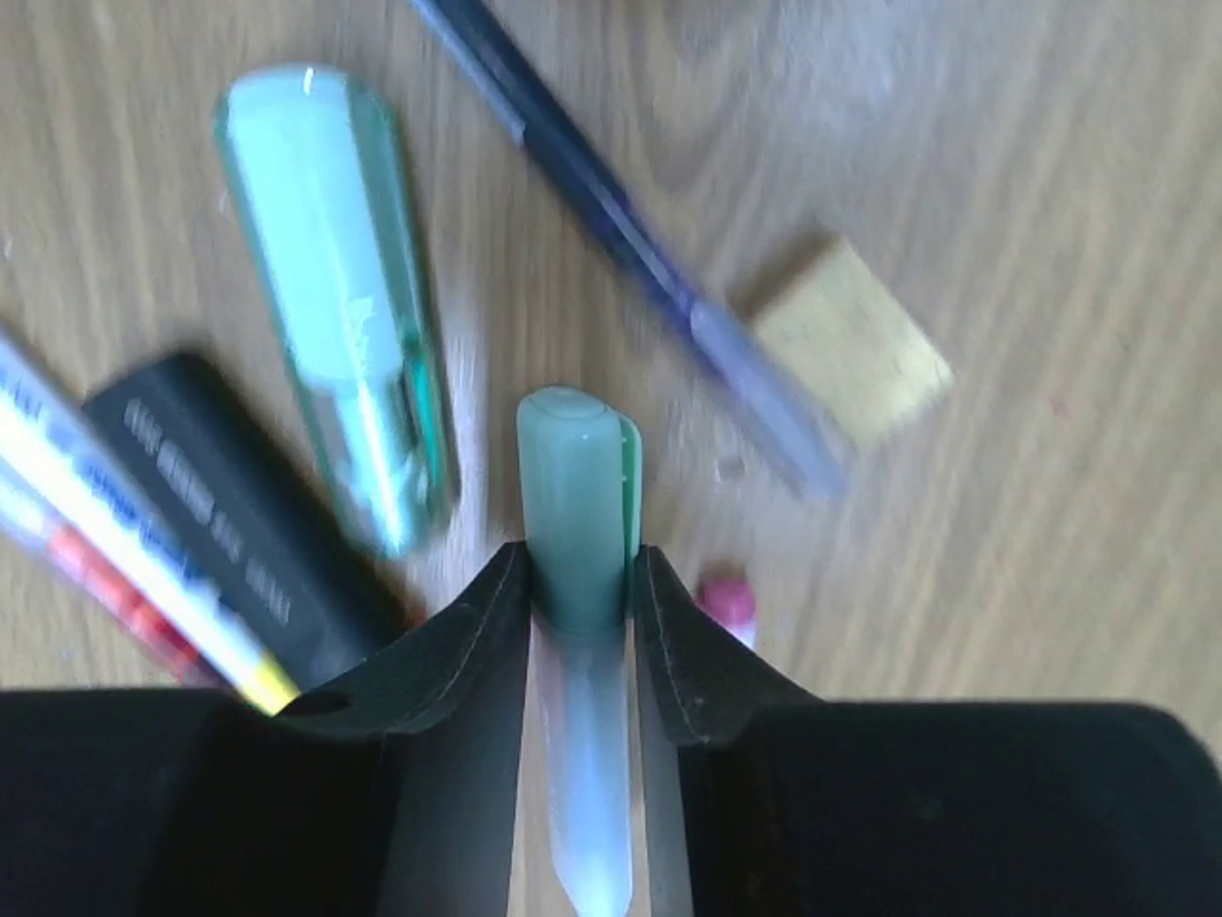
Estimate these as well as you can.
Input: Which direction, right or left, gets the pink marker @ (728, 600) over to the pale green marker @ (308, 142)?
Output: left
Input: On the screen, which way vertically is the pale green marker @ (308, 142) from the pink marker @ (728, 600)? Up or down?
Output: up
